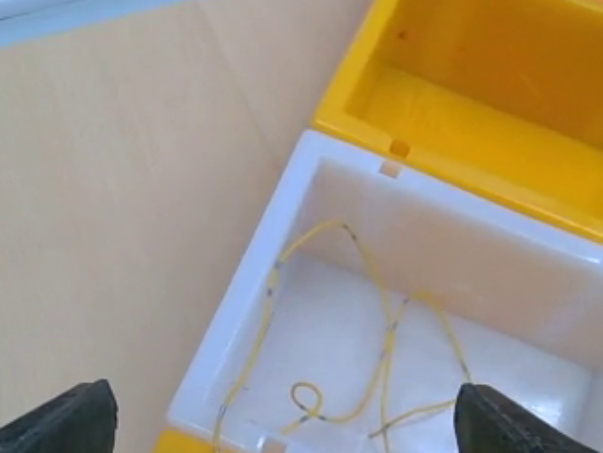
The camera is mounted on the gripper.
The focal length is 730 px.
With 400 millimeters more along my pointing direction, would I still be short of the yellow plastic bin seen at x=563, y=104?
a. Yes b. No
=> b.
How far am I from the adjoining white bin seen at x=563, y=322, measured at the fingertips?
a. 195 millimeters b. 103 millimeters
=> a.
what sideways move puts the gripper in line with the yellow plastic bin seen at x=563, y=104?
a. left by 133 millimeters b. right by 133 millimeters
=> b.
